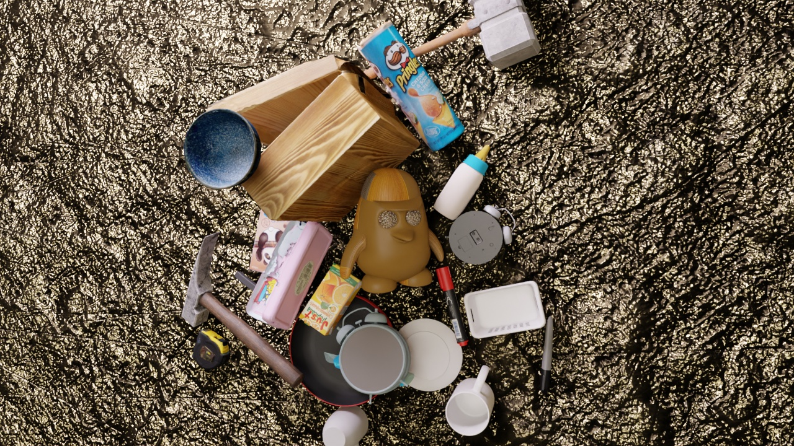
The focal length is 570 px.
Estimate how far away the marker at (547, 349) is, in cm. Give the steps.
Opposite edges: (550, 315), (543, 393)
Actual size parallel to the image plane: about 13.6 cm
Apparent size = sqrt((550 - 543)^2 + (393 - 315)^2) = 78 px
Depth = focal length * actual size / apparent size = 570 * 13.6 / 78 = 99.4 cm
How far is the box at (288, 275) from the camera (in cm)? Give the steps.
Opposite edges: (314, 221), (265, 323)
Actual size parallel to the image plane: about 20.7 cm
Apparent size = sqrt((314 - 265)^2 + (323 - 221)^2) = 113 px
Depth = focal length * actual size / apparent size = 570 * 20.7 / 113 = 104.4 cm
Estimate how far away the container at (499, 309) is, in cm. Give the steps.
Opposite edges: (467, 317), (542, 303)
Actual size parallel to the image plane: about 13.3 cm
Apparent size = sqrt((542 - 467)^2 + (317 - 303)^2) = 76 px
Depth = focal length * actual size / apparent size = 570 * 13.3 / 76 = 99.8 cm
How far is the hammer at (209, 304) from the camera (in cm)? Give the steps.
Opposite edges: (205, 236), (294, 386)
Actual size parallel to the image plane: about 33.1 cm
Apparent size = sqrt((294 - 205)^2 + (386 - 236)^2) = 174 px
Depth = focal length * actual size / apparent size = 570 * 33.1 / 174 = 108.4 cm
